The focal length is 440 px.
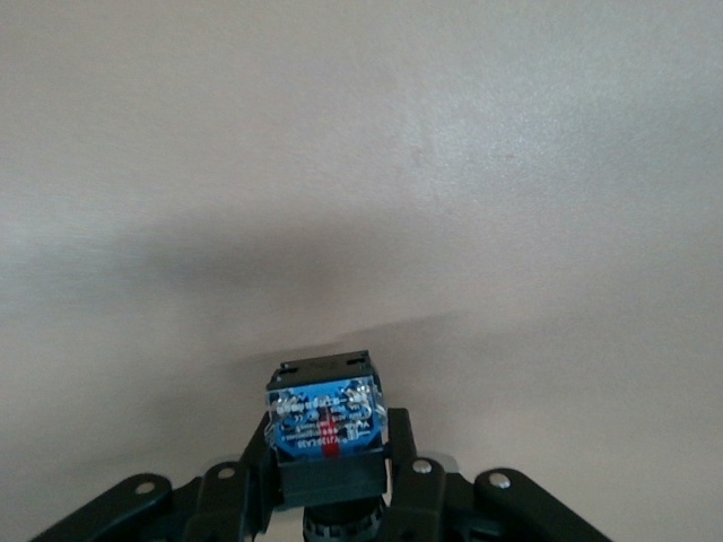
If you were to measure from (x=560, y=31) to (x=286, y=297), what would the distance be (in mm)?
146

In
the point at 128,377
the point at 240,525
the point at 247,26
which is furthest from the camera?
the point at 128,377

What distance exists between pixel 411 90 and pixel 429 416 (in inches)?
5.21

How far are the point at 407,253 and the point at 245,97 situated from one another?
8.6 centimetres

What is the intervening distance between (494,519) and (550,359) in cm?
9.9

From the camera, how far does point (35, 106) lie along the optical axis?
16.3cm

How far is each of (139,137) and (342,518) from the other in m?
0.153

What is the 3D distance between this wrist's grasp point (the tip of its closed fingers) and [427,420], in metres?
0.045

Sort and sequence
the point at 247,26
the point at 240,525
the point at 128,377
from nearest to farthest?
the point at 240,525, the point at 247,26, the point at 128,377

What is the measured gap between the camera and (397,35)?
0.161 meters

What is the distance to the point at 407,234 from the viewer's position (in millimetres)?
174

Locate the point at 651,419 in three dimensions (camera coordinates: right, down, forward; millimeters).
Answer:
(126, 64, 190)

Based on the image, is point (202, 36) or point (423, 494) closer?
point (423, 494)

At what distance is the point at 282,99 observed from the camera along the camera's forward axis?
0.164m

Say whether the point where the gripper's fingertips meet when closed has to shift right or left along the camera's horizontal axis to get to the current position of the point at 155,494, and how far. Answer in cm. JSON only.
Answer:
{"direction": "left", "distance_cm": 4.0}

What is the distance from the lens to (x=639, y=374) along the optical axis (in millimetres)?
186

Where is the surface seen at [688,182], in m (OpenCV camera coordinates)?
(0.130, -0.036, 0.173)

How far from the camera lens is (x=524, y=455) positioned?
19.1 centimetres

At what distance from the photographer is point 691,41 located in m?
0.164

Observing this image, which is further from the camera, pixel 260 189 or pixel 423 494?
pixel 260 189

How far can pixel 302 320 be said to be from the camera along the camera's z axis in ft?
0.586

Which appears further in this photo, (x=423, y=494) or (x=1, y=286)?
(x=1, y=286)

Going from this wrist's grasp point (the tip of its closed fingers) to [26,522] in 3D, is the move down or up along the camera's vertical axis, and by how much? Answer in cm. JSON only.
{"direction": "down", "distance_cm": 5.0}

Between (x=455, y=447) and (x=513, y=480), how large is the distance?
8.7 centimetres

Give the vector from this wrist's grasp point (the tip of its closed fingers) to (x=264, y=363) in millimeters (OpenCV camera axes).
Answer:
(-30, -22, 18)

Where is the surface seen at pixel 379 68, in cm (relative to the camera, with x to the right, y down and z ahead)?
(0.6, -7.7, 16.3)

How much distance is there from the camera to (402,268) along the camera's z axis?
176mm
